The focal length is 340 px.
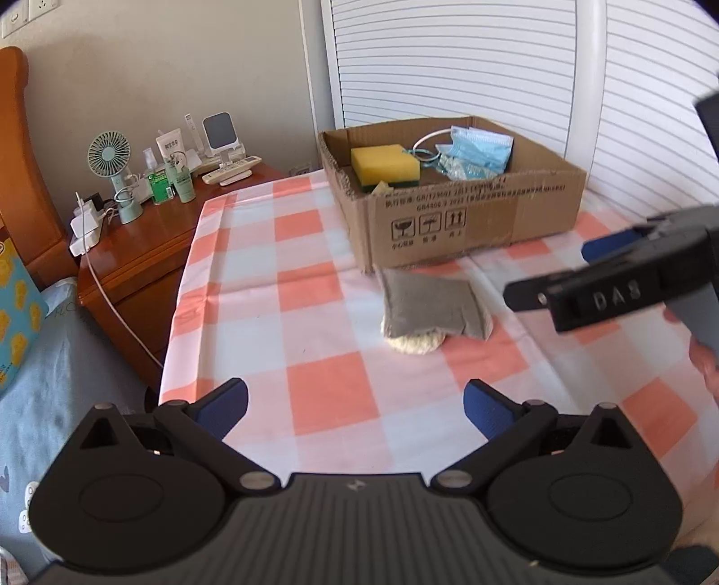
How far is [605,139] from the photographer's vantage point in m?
0.36

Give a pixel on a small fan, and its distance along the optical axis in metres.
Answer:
[110, 155], 0.512 metres

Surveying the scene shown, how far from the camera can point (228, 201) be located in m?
0.44

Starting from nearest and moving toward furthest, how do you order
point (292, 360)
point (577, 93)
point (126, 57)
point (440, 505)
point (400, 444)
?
point (440, 505)
point (400, 444)
point (292, 360)
point (577, 93)
point (126, 57)

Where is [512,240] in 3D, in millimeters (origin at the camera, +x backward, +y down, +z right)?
(-303, -59, 156)

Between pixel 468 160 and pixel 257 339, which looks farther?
pixel 468 160

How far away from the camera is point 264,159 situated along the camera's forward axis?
94.2cm

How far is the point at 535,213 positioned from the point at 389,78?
635 mm

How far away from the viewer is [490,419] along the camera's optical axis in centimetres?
10.5

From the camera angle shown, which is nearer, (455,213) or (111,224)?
(455,213)

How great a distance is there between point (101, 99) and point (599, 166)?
1.06m

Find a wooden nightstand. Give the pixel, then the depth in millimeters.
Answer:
(135, 252), 490 millimeters

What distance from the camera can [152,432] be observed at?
0.08 m

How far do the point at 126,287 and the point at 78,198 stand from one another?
11.00 inches

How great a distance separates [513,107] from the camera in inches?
19.59

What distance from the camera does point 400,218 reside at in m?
0.26

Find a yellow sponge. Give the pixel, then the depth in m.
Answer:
(384, 164), 0.355 m

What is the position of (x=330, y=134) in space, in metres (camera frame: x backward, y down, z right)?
(-0.421, -0.228, -0.035)

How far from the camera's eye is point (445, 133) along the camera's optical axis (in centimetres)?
45.2

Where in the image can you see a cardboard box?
(472, 216)

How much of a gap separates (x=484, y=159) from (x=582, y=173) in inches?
5.49
